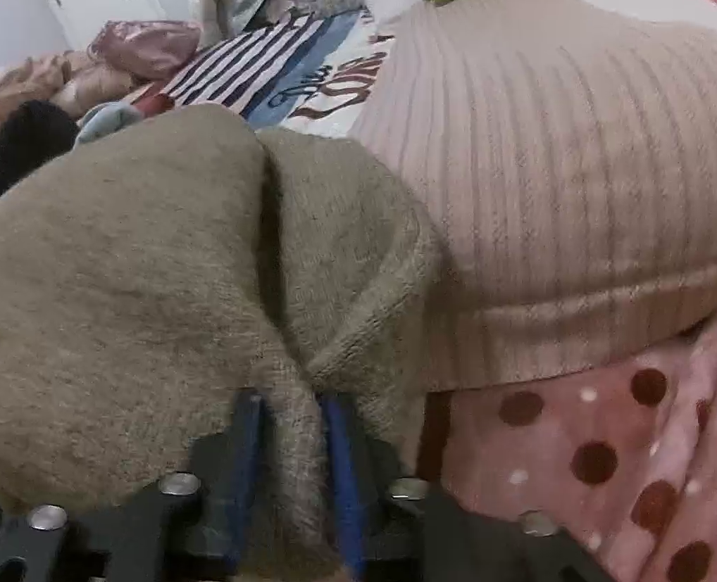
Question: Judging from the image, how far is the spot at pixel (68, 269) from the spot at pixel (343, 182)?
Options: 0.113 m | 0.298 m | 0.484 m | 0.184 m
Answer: 0.113 m

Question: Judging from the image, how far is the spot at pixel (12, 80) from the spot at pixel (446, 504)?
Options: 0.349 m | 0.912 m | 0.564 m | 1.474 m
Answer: 1.474 m

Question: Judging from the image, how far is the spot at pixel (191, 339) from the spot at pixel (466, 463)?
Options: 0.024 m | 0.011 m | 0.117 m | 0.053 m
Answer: 0.117 m

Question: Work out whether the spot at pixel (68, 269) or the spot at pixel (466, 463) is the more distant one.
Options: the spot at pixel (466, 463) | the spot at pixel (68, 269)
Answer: the spot at pixel (466, 463)

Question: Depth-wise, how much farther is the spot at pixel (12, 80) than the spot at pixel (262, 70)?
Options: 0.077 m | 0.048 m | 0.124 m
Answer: 0.124 m

